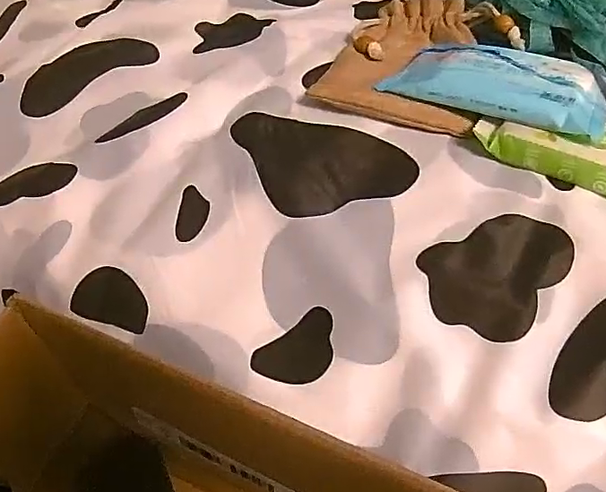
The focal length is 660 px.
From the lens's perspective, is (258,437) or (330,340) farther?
(330,340)

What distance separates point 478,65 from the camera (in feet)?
1.22

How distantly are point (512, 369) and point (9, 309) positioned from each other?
0.23 m

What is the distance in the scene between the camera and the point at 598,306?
11.18 inches

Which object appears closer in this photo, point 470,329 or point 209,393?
point 209,393

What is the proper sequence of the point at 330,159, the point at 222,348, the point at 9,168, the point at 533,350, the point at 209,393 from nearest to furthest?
the point at 209,393, the point at 533,350, the point at 222,348, the point at 330,159, the point at 9,168

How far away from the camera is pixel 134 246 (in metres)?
0.34

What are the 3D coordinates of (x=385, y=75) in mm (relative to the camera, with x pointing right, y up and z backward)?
(49, 106, -403)

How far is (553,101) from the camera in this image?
337 mm

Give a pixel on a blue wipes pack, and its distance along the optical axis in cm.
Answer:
[498,85], 35.5 cm

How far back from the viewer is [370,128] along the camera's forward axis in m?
0.38

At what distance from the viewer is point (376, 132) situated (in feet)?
1.24

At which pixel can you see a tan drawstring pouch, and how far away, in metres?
(404,54), 0.429 metres

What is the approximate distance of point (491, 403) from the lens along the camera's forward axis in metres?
0.28

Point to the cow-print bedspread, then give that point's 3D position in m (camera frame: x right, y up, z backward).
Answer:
(171, 152), at (-0.073, 0.054, -0.374)

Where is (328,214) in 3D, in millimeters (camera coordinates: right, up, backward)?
(13, 16, -337)

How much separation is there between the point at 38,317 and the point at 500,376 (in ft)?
0.69

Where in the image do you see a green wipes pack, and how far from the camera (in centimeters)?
(584, 157), 32.9 centimeters

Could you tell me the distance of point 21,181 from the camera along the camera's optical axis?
1.257 feet

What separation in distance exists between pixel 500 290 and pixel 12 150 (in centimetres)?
30.8

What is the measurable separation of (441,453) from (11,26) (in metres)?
0.49
